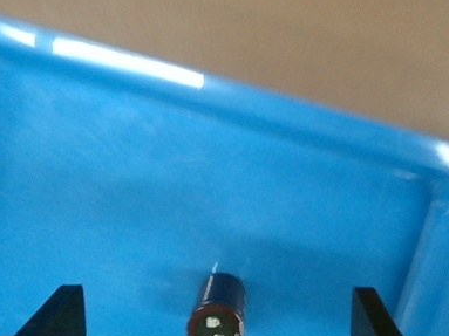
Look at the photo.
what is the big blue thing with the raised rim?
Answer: it looks like a blue plastic tray or bin.
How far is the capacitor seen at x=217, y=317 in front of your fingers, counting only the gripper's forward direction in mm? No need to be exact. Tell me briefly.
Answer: 63 millimetres more.
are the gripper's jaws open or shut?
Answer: the jaws are open, with a gap between them.
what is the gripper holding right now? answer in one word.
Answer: nothing
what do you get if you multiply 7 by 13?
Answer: 7 times 13 is 91.
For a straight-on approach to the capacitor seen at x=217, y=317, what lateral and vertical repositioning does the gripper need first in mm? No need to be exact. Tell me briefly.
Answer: Shift 4 millimetres to the left and 33 millimetres down.
